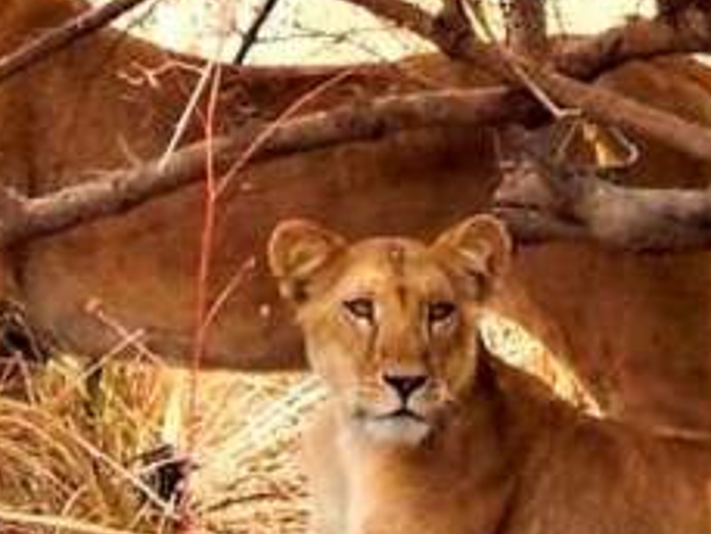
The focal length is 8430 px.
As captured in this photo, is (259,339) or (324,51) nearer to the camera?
(259,339)

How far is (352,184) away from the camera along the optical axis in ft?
44.5

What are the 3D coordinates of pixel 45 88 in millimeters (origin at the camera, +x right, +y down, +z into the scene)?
(-521, -300, 14154)

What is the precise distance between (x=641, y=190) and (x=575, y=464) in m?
0.74

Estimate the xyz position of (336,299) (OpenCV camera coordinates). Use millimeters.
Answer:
(-27, 47, 12047)

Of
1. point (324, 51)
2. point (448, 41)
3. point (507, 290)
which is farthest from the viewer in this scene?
point (324, 51)

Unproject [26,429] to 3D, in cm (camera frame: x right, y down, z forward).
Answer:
(-53, 26, 1353)

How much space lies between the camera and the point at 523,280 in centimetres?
1327

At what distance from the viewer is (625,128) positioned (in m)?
11.6

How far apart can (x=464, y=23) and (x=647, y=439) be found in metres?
1.70

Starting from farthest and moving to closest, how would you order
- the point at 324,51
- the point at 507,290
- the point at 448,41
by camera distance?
the point at 324,51
the point at 507,290
the point at 448,41

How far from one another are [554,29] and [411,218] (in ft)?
9.89

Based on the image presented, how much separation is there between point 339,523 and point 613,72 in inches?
40.9

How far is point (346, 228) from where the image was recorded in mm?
13531

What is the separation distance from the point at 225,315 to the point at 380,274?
5.47 feet

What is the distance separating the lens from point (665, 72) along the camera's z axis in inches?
523

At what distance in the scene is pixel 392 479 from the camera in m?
12.1

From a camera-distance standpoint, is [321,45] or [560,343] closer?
[560,343]

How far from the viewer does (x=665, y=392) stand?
13533 mm

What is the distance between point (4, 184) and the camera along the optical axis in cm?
1297

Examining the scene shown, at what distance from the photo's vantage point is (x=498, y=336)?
51.5 ft

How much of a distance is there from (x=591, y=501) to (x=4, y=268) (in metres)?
1.86

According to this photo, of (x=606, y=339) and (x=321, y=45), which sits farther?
(x=321, y=45)
